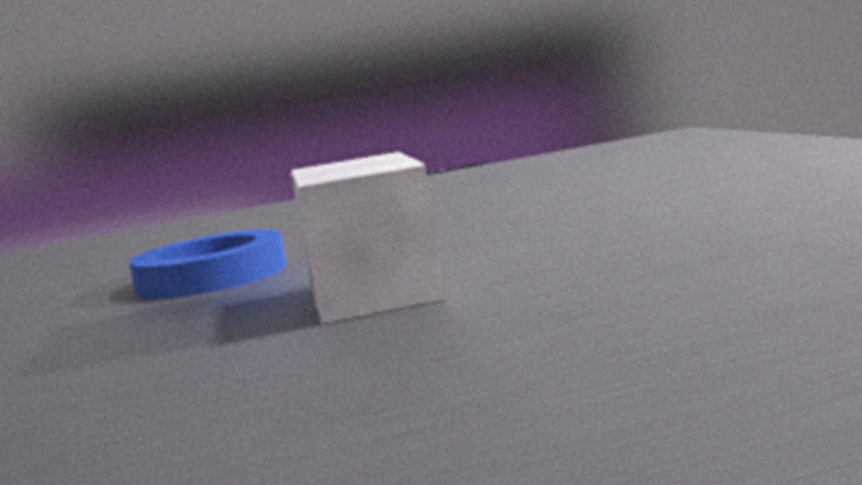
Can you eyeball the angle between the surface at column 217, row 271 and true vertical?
~0 degrees
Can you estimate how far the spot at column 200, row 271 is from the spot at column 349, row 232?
~18.5 centimetres
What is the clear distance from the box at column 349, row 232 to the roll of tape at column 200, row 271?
~7.5 centimetres
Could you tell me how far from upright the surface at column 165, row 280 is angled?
~0 degrees
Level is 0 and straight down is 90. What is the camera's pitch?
~11 degrees
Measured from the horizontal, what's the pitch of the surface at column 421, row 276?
~90 degrees
